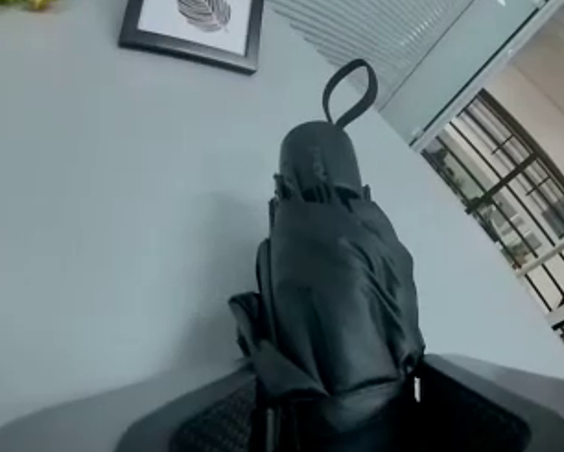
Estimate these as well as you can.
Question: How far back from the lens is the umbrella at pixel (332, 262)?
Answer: about 9.7 cm

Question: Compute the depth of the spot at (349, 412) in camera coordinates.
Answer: about 7.6 cm

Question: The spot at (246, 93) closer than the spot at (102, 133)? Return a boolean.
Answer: false

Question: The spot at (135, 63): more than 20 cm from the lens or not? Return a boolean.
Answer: true

